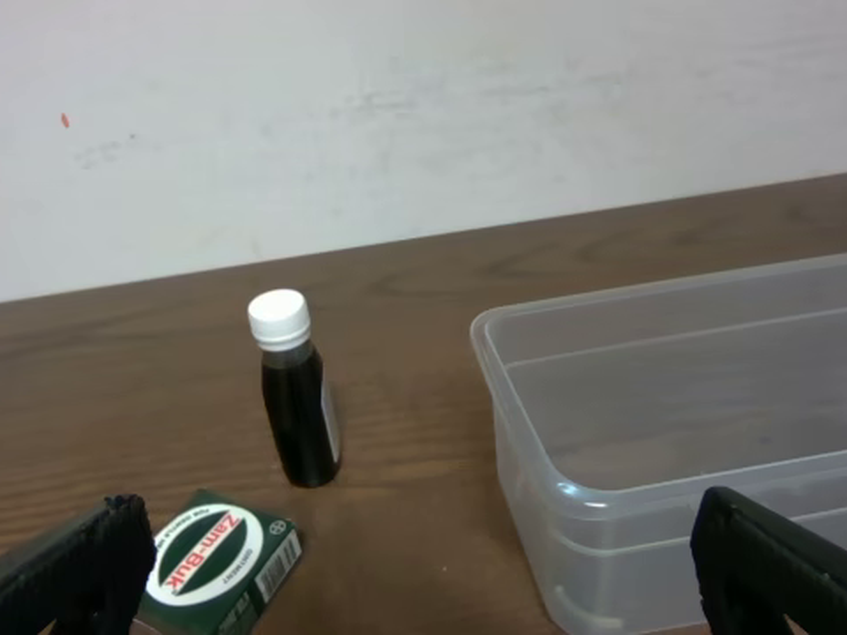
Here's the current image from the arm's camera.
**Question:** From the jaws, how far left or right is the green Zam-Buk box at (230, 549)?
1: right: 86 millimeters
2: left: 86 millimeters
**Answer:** 2: left: 86 millimeters

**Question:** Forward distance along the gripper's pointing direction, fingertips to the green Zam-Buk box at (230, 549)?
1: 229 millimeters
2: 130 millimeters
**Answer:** 2: 130 millimeters

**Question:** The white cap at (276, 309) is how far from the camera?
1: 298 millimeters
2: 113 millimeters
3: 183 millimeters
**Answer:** 1: 298 millimeters

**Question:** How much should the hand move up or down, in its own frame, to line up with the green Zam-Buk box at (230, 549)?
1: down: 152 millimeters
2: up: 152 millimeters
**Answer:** 1: down: 152 millimeters

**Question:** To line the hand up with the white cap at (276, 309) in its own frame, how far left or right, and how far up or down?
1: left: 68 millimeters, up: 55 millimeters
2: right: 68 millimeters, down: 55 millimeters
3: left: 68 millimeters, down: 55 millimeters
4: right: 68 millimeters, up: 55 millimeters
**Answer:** 3: left: 68 millimeters, down: 55 millimeters

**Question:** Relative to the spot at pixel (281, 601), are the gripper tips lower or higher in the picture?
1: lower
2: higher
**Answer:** 2: higher

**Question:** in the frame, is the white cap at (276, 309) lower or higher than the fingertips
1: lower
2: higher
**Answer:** 2: higher

